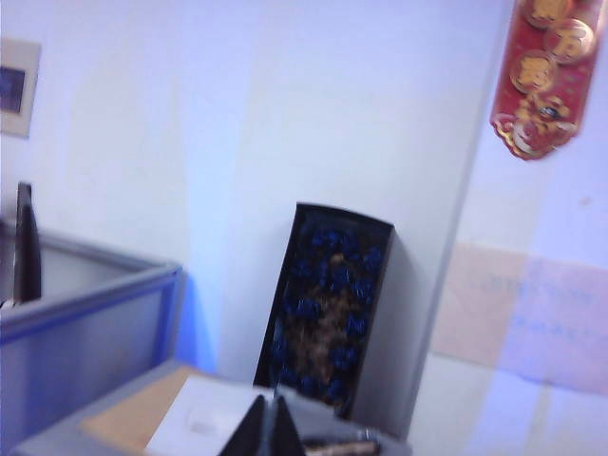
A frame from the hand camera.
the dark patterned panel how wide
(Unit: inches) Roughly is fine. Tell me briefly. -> About 8 inches, judging by the image.
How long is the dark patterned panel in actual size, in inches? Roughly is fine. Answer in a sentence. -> It's about 16 inches long.
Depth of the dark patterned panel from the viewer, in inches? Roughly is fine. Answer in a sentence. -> The depth is 37 inches.
